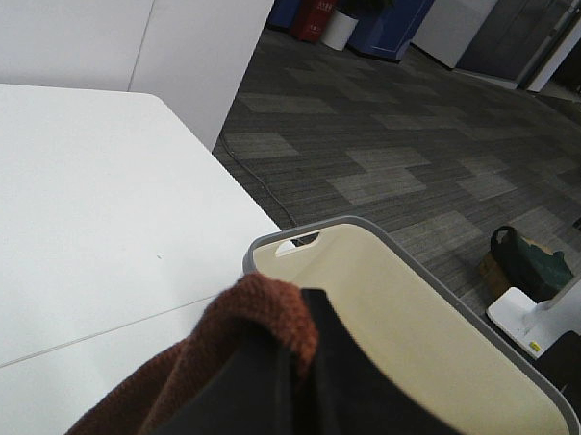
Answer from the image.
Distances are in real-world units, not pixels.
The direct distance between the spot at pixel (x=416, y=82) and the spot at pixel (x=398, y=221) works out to 3.84 m.
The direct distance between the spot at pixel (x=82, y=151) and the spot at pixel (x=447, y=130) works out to 4.74 m.
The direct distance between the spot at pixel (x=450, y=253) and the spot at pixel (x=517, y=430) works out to 2.49 m.
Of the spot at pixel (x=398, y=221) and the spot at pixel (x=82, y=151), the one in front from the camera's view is the spot at pixel (x=82, y=151).
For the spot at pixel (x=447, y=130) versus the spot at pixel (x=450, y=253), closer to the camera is the spot at pixel (x=450, y=253).
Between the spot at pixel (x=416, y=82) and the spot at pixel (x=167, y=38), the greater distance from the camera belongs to the spot at pixel (x=416, y=82).
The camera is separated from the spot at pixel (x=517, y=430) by 0.58 m.
